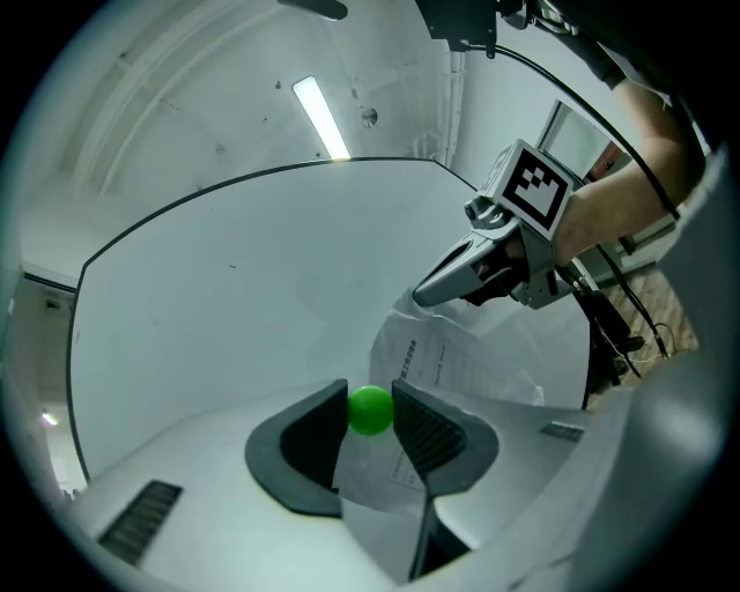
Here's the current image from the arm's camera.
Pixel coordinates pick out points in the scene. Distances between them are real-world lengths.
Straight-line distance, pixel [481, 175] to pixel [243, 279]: 3672 millimeters.
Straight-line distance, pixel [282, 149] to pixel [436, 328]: 2593 millimeters.
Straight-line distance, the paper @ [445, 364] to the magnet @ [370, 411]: 125 millimeters.
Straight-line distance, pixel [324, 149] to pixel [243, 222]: 2540 millimeters.
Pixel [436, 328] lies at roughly 212 millimeters from the camera.
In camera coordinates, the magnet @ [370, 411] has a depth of 97 millimeters.
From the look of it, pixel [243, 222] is 242 millimeters from the camera.
